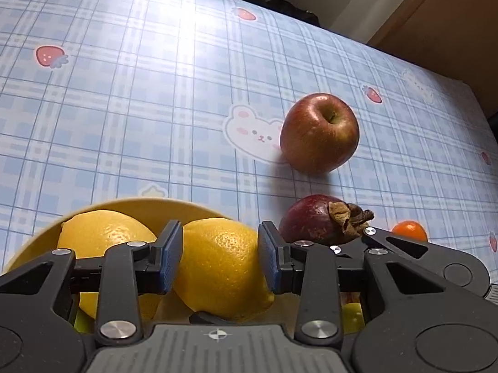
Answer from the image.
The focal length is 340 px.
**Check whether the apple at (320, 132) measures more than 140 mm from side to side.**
No.

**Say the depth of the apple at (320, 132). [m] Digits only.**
0.236

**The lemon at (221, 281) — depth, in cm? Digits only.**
14.0

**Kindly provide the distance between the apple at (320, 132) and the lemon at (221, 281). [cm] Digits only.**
13.8

